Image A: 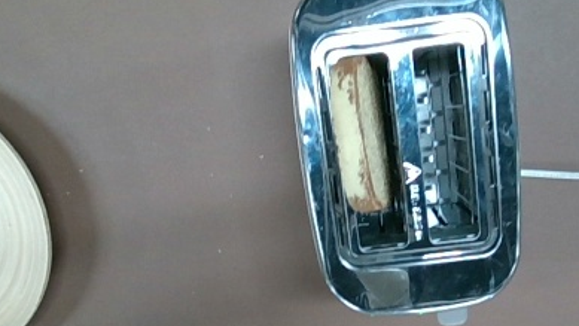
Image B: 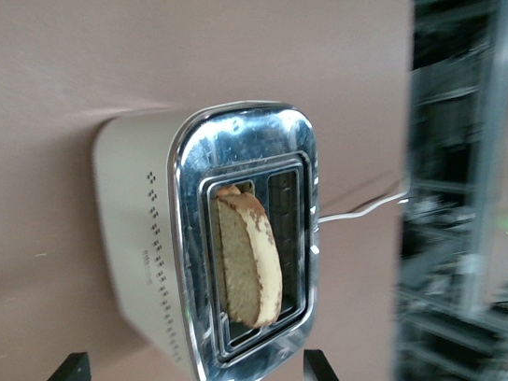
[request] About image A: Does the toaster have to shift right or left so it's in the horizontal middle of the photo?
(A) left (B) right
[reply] (A)
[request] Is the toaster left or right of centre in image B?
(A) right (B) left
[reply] (B)
